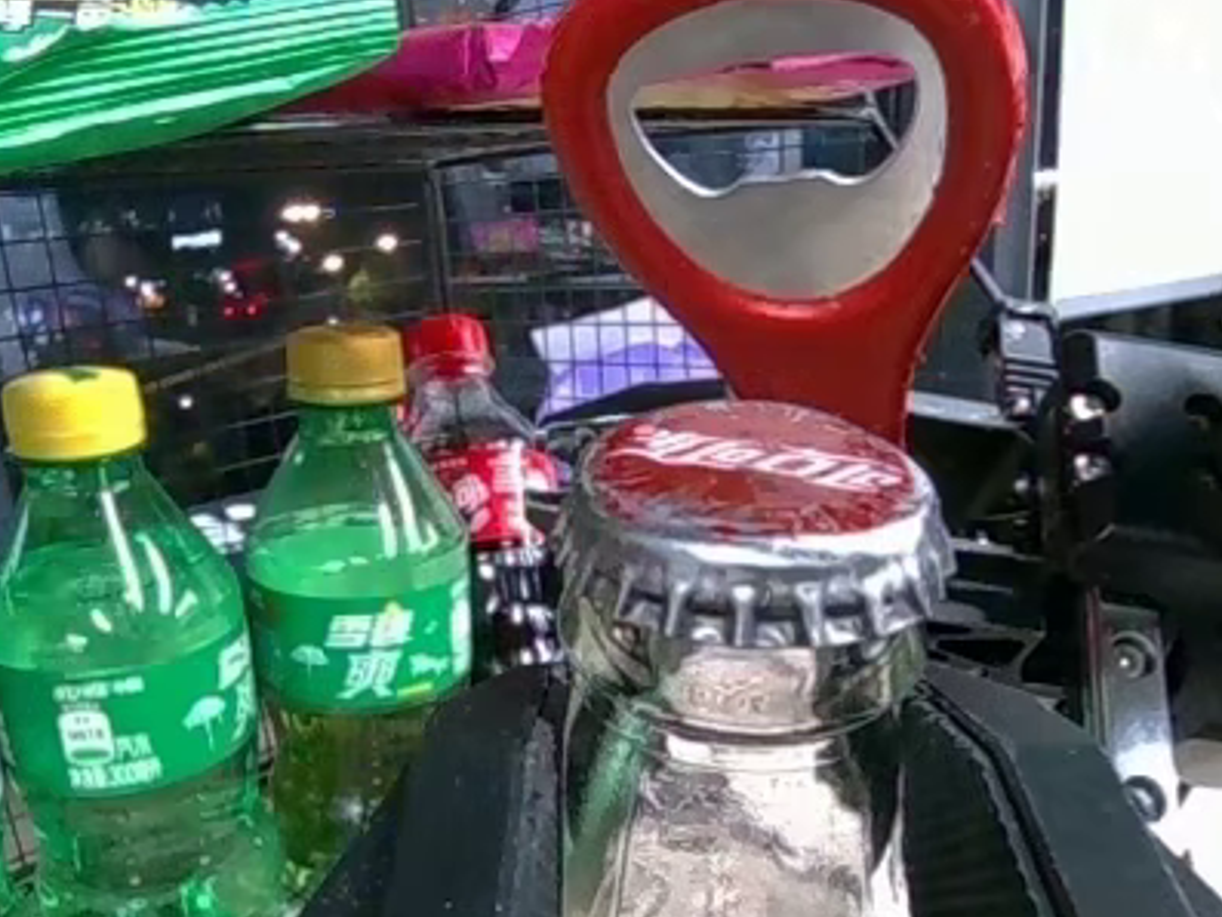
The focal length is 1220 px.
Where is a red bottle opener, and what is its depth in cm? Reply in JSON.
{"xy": [820, 358], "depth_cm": 12.1}
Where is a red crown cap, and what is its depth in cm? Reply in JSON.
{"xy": [755, 496], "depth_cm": 9.4}
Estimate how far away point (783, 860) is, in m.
0.096
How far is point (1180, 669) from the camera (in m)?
0.162
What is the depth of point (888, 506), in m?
0.092
